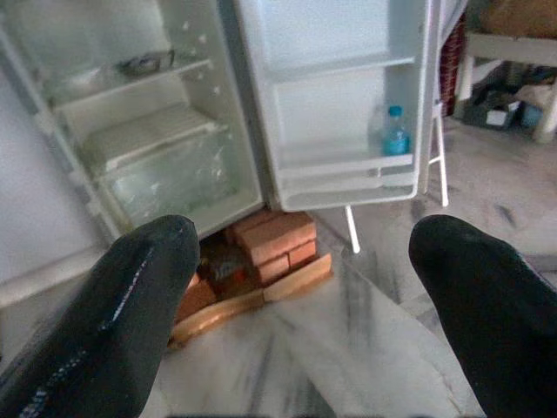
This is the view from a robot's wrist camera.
### How far does the white fridge at [173, 131] lie from the point of view of this shot? (Unit: inches)
Approximately 36.1 in.

### How far does the grey marbled floor at [348, 347] lie from the point of view of this shot? (Unit: inches)
Approximately 34.8 in.

### How far does the spot at [303, 250] lie from the point of view of this shot? (Unit: inches)
Approximately 39.7 in.

### How far does the wooden plank at [252, 300] lie from the point of view of this shot? (Unit: inches)
Approximately 38.7 in.

### How far does the blue cap at [395, 111] lie from the point of view of this shot? (Unit: inches)
Approximately 31.1 in.

### How far does the spot at [275, 157] lie from the point of view of this shot? (Unit: inches)
Approximately 32.5 in.

